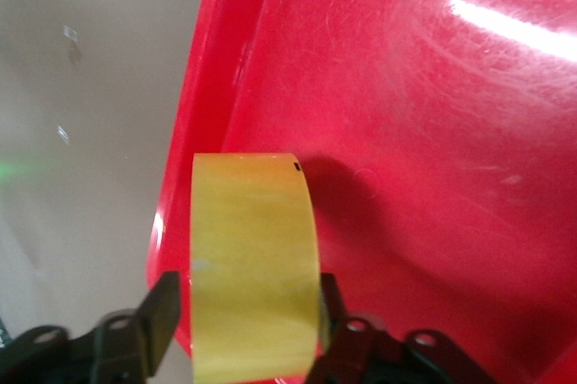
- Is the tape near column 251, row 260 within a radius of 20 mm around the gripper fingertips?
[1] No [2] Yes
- 1
